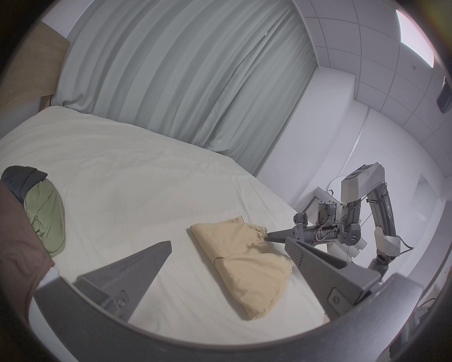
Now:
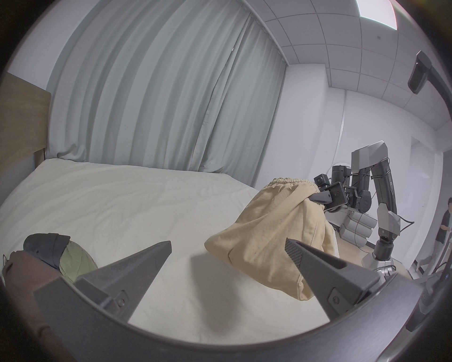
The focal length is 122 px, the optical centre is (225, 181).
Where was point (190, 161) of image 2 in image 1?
[197, 135]
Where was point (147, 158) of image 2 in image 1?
[153, 122]
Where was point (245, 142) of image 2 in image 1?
[257, 131]
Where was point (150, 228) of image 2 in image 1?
[136, 184]
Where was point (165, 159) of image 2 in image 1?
[171, 127]
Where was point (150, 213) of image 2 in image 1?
[141, 171]
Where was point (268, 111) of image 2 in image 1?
[287, 105]
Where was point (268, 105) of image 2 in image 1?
[289, 99]
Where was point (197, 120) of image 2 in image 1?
[213, 95]
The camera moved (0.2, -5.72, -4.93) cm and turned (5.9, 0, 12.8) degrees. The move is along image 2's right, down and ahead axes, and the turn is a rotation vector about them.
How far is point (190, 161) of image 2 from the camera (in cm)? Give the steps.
Match in image 1: (197, 135)
Lens distortion: small
With the camera's turn undone = (197, 135) rotated by (-5.9, 0, -12.8) degrees = (190, 156)
Shift in y = 156 − 161 = -5 px, too small to triangulate
Depth ≈ 131.2 cm
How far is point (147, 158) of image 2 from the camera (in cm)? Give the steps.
Match in image 1: (153, 122)
Lens distortion: too large to triangulate
Depth ≈ 98.1 cm
